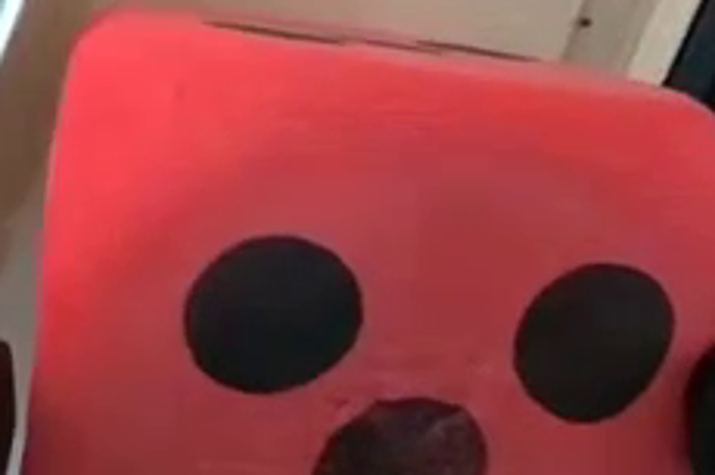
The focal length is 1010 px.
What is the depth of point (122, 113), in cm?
9.7
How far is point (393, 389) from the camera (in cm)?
10.1
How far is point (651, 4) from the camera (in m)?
0.172
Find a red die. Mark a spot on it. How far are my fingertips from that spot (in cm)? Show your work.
Where the fingertips would meet: pixel (345, 377), depth ≈ 11.0 cm
Red die: pixel (393, 380), depth ≈ 10.1 cm
Forward = object depth − fingertip depth = 10.1 − 11.0 = -0.9 cm
Right of the fingertips ≈ 0.4 cm
Down from the fingertips ≈ -0.1 cm
Distance = √(forward² + right² + down²) = √((-0.9)² + 0.4² + (-0.1)²) = 1.0 cm
